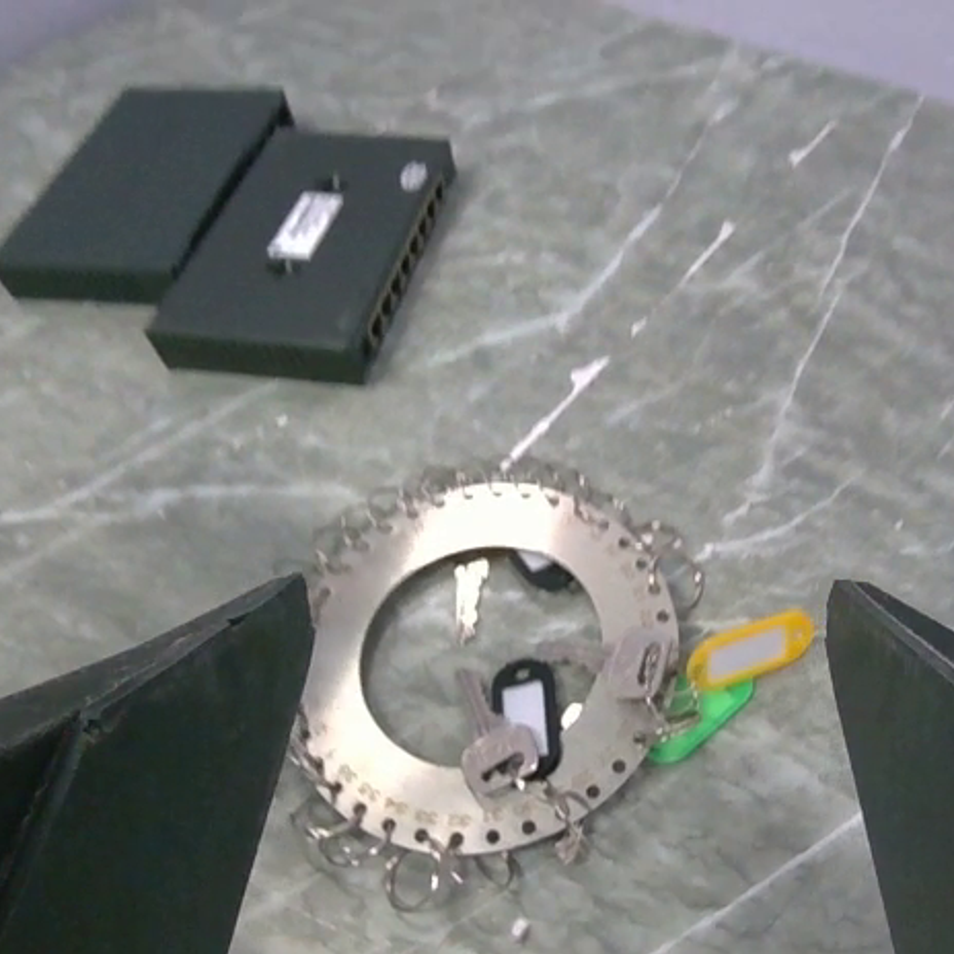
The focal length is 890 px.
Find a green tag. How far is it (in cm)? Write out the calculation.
Location: (724, 700)
Edge pixels: (658, 764), (739, 683)
Span in the image = √((739 - 658)² + (764 - 683)²) = 115 px
Physical span ≈ 3.9 cm
Distance = focal length · physical span / span in the image = 890 · 3.9 / 115 = 30.2 cm
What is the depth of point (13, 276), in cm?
43.9
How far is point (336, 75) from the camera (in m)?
0.567
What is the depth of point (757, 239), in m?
0.449
